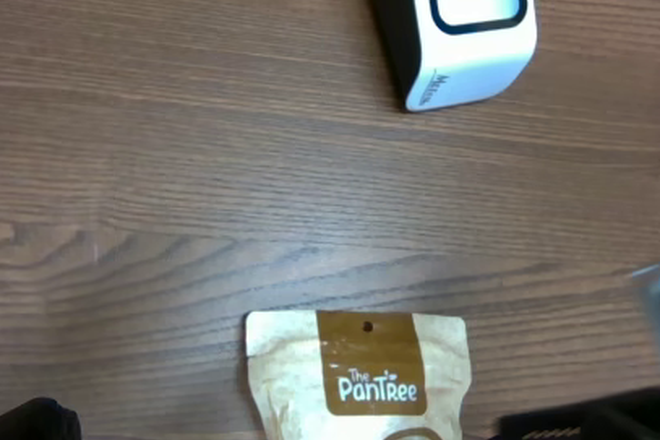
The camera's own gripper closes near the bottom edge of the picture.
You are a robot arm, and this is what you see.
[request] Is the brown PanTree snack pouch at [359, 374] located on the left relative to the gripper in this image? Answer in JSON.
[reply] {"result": false}
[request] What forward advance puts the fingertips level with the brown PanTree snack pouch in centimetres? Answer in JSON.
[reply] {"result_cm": 18}
